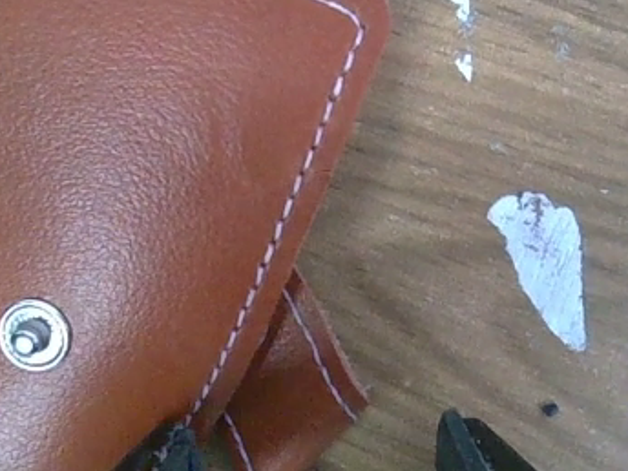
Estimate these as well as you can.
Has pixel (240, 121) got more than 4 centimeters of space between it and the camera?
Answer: yes
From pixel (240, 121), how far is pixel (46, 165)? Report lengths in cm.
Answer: 2.3 centimeters
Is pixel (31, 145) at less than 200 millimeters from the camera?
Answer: yes
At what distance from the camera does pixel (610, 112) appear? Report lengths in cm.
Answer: 9.2 centimeters
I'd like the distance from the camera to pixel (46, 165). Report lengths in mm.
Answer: 83 millimeters
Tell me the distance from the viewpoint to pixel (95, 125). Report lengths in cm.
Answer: 8.2 centimeters
